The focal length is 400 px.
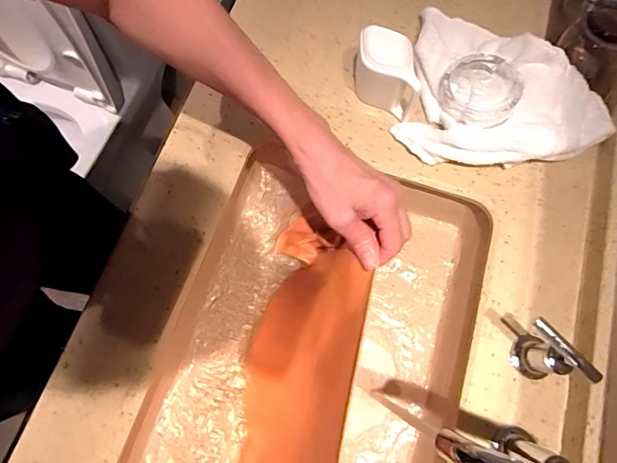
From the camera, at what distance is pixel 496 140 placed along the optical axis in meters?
0.52

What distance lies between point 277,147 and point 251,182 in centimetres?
7.8

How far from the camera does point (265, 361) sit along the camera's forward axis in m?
0.58

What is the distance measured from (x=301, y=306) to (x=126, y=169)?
94.7 centimetres

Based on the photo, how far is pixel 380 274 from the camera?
2.038 ft

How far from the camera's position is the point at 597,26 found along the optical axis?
50.7 cm

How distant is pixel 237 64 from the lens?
35.2 cm

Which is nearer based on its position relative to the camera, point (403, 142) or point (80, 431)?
point (80, 431)

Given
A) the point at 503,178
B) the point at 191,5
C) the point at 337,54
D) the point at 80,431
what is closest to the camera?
the point at 191,5

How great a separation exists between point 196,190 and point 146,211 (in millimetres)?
69

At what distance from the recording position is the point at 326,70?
1.964 ft

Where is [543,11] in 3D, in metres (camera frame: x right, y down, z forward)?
(0.382, -0.358, 0.629)

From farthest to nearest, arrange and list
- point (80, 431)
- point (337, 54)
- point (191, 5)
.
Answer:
point (337, 54)
point (80, 431)
point (191, 5)

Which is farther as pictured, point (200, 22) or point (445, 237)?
point (445, 237)

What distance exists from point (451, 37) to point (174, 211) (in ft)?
1.52

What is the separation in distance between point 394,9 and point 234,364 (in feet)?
1.95

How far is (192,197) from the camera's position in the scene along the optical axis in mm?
541

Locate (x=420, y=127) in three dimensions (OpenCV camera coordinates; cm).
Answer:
(15.7, -14.5, 55.2)

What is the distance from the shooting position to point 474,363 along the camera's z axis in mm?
486

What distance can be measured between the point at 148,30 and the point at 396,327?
486mm

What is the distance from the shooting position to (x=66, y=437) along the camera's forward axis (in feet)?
1.55

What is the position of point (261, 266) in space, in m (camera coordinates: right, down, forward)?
(-0.072, 0.054, 0.631)

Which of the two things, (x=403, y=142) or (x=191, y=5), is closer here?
(x=191, y=5)
